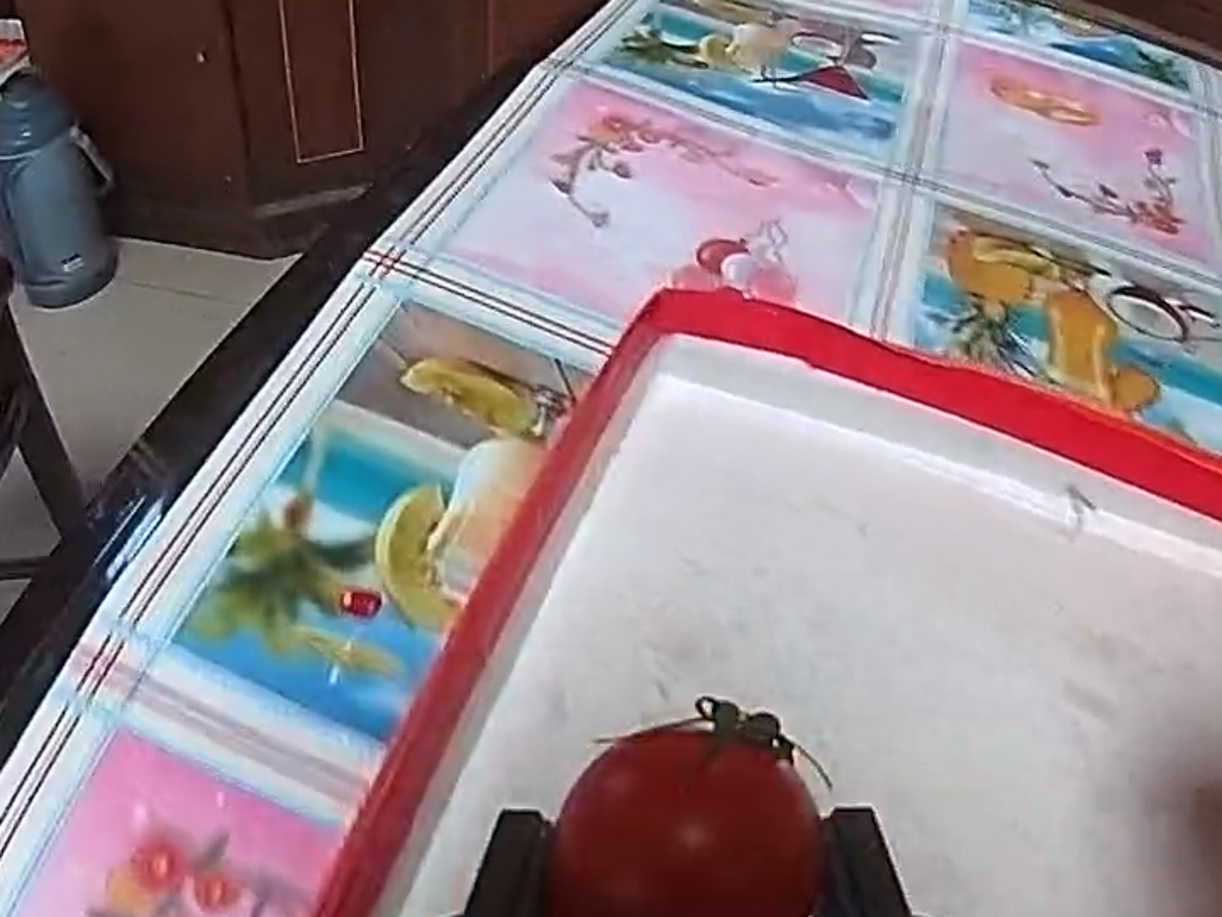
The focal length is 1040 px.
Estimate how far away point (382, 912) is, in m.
0.179
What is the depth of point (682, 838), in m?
0.100
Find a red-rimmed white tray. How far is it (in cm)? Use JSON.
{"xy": [968, 575], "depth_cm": 25.4}
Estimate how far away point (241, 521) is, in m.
0.228
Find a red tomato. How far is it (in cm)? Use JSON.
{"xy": [688, 872], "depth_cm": 9.9}
